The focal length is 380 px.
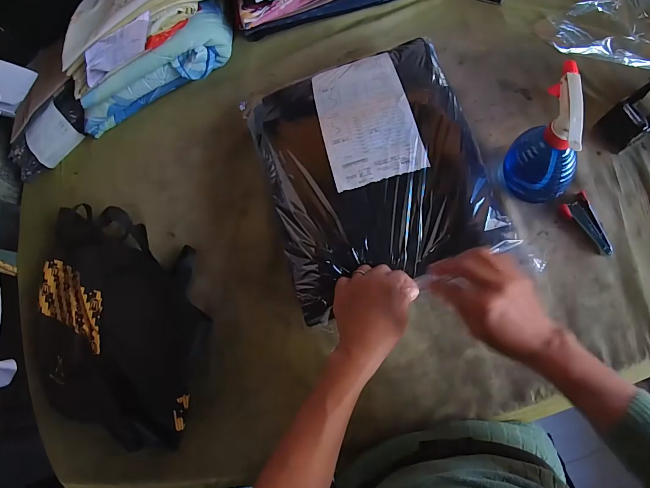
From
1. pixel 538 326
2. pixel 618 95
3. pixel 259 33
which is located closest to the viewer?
pixel 538 326

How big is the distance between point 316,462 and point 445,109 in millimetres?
412

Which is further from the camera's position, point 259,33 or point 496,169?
point 259,33

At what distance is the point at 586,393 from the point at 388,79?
42.0 cm

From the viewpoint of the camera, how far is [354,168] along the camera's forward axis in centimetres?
43.2

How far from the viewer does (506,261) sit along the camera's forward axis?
0.320 m

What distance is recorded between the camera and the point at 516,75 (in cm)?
47.8

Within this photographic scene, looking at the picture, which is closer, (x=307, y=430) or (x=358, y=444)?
(x=307, y=430)

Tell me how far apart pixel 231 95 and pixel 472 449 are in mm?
595

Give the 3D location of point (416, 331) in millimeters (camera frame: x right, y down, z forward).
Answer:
(109, 103, 431)

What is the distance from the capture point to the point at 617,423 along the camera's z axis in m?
0.226

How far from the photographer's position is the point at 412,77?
442 mm

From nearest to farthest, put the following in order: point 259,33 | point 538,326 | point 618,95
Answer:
point 538,326, point 618,95, point 259,33

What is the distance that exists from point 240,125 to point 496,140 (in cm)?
37.1

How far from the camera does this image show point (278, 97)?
1.652 ft

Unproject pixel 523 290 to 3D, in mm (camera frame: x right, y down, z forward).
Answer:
(175, 38, 299)

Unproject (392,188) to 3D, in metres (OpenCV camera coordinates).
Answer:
(0.074, -0.064, 0.421)

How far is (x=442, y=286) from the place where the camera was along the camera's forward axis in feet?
1.076

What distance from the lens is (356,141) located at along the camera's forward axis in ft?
1.428

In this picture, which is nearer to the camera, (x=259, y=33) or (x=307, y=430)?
(x=307, y=430)

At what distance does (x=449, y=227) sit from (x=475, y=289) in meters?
0.112

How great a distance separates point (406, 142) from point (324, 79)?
0.499ft

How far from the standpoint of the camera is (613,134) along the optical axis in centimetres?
40.5
